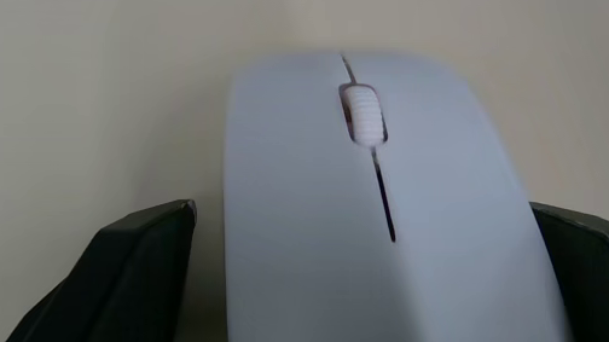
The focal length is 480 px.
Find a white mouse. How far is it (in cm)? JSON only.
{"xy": [398, 318], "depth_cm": 7.1}
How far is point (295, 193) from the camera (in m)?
0.08
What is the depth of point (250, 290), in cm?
7.4
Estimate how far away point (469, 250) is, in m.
0.08
